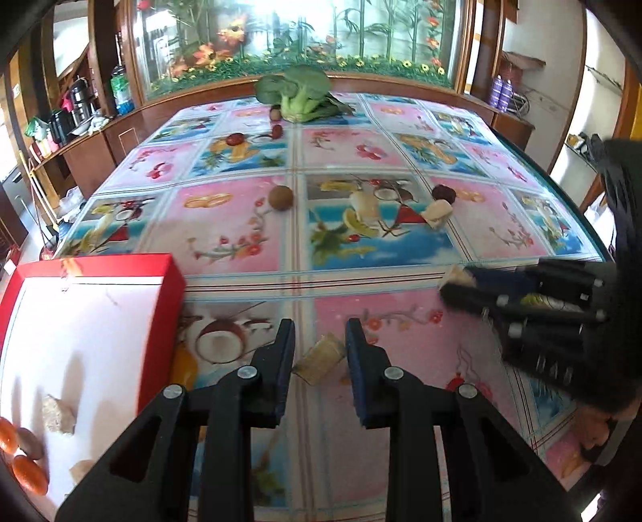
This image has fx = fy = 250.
**Question:** Q: distance between the red box at (120,266) and the spot at pixel (236,376)?
**Answer:** The segment joining the red box at (120,266) and the spot at pixel (236,376) has a length of 13.2 centimetres.

**Question:** What's the depth to the spot at pixel (137,342)?
**Answer:** The camera is separated from the spot at pixel (137,342) by 11.9 centimetres.

**Question:** Which has the larger distance to the camera, the bok choy at (301,96) or the red box at (120,266)?
**Answer:** From the camera's viewpoint, the farther of the bok choy at (301,96) and the red box at (120,266) is the bok choy.

